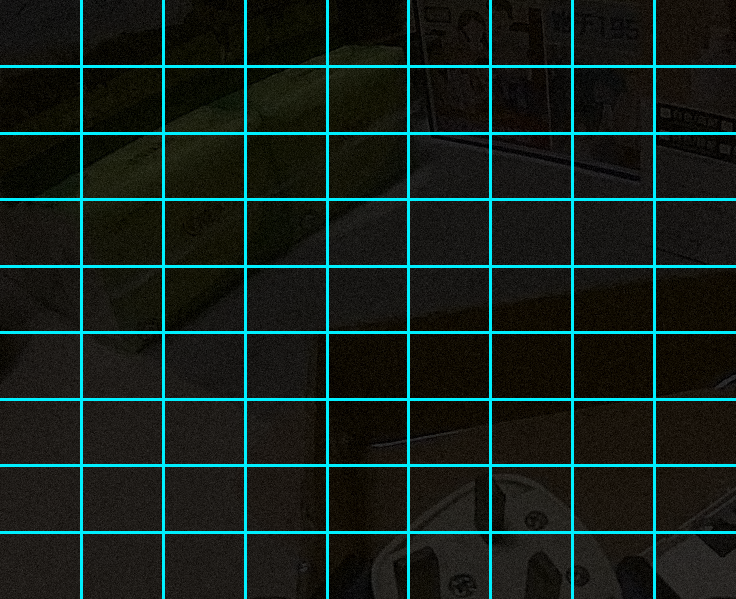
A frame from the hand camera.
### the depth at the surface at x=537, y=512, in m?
~0.149 m.

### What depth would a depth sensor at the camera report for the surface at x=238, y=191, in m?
~0.423 m.

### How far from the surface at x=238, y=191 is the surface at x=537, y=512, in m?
~0.317 m.

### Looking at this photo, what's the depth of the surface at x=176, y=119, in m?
~0.449 m.

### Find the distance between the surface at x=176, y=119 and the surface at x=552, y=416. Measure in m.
~0.305 m.

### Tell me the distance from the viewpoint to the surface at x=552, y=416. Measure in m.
~0.294 m.

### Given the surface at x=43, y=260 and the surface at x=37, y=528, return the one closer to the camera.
The surface at x=37, y=528.

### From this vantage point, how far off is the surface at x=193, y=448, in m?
~0.330 m.

